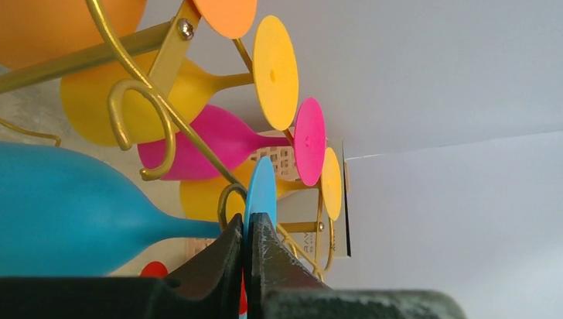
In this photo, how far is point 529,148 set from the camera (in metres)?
0.823

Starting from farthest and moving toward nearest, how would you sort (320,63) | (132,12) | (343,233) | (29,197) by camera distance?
(343,233), (320,63), (132,12), (29,197)

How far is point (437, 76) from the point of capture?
60.9cm

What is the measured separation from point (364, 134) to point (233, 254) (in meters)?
0.755

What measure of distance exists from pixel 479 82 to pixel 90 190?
68.7 cm

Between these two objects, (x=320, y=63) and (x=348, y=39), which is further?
(x=320, y=63)

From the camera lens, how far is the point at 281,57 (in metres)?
0.237

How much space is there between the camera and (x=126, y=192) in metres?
0.132

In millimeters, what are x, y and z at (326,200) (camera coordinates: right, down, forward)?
(44, 41, 327)

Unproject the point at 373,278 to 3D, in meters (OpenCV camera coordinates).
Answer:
(0.230, 0.299, 0.838)

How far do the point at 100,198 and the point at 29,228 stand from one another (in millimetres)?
24

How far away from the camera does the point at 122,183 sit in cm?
13.4

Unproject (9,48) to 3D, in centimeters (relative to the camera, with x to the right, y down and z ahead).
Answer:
(-17.1, -7.0, 20.3)

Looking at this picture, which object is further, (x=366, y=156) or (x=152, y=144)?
(x=366, y=156)

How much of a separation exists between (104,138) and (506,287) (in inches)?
33.56

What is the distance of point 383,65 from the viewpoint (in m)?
0.578

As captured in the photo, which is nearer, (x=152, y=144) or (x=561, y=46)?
(x=152, y=144)

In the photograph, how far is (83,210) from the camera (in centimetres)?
11.8

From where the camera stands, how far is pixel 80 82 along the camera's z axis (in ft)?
0.791

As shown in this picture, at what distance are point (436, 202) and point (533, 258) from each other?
8.87 inches

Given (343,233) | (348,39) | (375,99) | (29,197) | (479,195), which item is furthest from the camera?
(479,195)

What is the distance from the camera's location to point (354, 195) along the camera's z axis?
0.923 meters

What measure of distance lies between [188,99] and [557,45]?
0.606 metres
